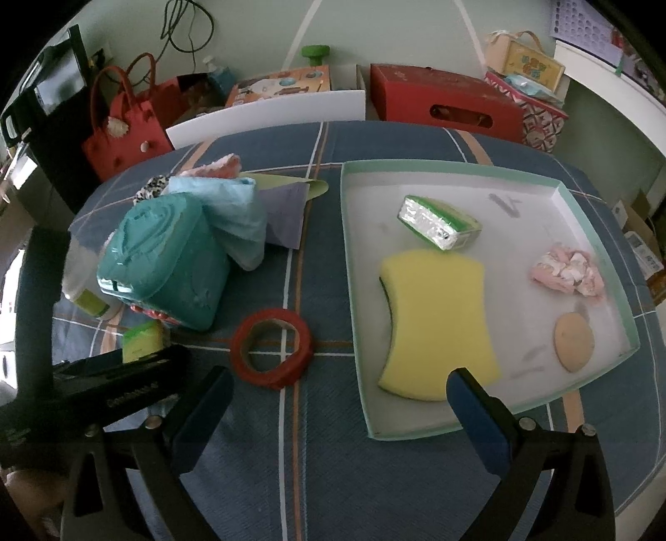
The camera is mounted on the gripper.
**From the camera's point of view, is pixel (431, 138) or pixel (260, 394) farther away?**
Probably pixel (431, 138).

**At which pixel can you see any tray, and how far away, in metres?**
(441, 168), 0.227 m

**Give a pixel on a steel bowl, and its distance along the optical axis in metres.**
I can't answer that: there isn't a steel bowl in the photo.

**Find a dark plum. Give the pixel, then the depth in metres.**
This photo doesn't show any dark plum.

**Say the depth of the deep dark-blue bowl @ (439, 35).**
I can't spot any deep dark-blue bowl.

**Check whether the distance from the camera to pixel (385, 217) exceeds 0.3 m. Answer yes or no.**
no

